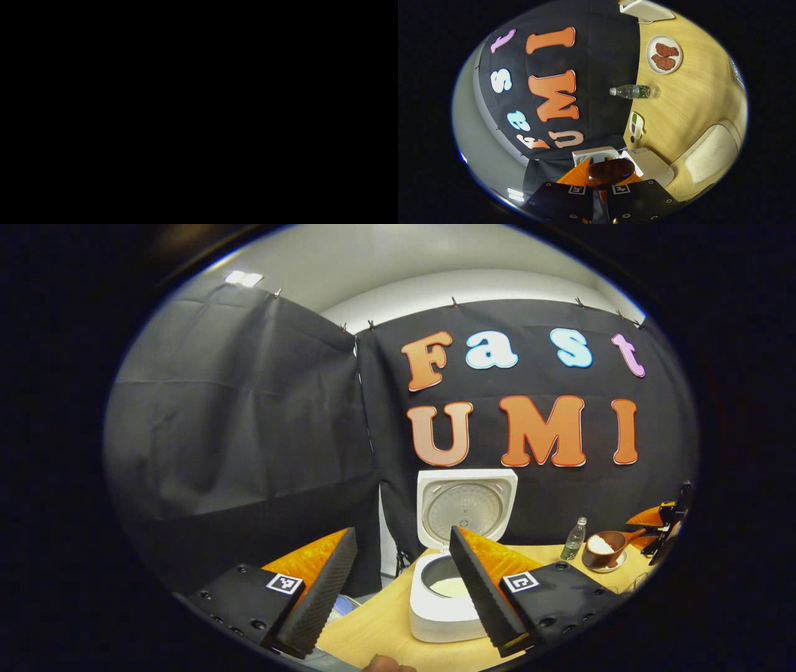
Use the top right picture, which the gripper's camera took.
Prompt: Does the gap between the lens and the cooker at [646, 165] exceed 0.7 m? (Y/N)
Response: N

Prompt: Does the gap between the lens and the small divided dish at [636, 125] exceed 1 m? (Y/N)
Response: N

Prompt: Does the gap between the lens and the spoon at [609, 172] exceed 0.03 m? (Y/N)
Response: Y

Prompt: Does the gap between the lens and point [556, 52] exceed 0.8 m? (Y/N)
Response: N

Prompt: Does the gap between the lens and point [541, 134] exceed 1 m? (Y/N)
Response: N

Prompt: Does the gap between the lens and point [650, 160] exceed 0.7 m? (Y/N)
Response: N

